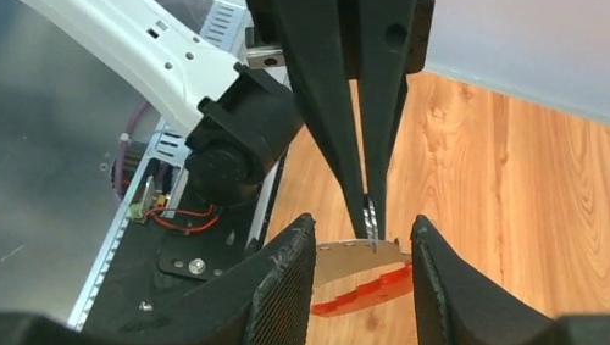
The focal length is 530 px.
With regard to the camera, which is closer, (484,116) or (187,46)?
(187,46)

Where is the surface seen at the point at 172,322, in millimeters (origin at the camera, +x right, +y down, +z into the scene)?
(-18, 21, 77)

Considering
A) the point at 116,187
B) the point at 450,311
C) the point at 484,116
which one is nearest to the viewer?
the point at 450,311

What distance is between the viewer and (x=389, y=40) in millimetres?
175

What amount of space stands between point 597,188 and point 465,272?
627mm

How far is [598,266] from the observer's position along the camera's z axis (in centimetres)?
56.2

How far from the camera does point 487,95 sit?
674mm

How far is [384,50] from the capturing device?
0.174m

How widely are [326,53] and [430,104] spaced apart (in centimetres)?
49.9

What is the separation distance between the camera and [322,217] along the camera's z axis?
541 millimetres

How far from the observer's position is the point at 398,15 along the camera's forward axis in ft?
0.548

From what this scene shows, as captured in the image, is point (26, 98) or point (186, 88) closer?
point (186, 88)

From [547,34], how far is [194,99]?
0.491 metres

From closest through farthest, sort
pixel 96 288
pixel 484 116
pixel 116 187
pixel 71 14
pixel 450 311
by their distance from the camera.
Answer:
pixel 450 311 → pixel 71 14 → pixel 96 288 → pixel 116 187 → pixel 484 116

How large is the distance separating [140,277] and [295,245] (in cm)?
39.1

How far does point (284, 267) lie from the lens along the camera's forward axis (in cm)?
10.4

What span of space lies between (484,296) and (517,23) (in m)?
0.658

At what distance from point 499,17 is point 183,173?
43.8 cm

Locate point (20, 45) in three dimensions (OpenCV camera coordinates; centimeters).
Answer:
(-29.1, -13.2, 58.6)

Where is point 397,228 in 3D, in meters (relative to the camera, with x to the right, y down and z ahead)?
(0.098, 0.059, 0.546)

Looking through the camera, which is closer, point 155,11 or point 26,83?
point 155,11

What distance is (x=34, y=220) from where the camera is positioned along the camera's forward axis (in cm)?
49.1

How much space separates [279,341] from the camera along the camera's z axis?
0.325 feet
